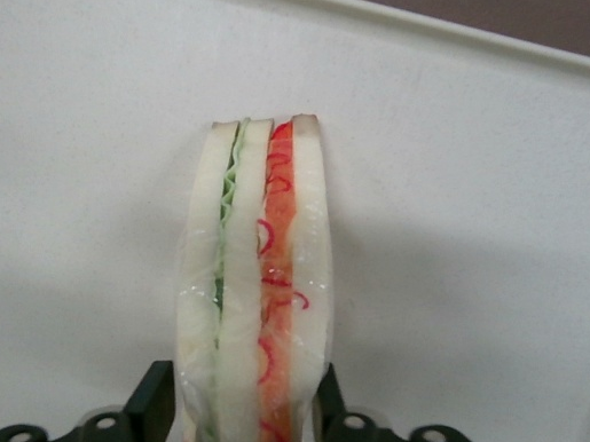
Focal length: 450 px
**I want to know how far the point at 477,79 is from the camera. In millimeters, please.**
195 mm

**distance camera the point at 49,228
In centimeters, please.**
20.4 cm

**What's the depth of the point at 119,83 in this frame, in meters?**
0.193 m

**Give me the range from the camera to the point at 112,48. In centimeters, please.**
19.1 cm

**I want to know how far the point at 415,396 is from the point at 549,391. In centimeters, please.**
6.6 cm

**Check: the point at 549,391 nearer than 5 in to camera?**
no

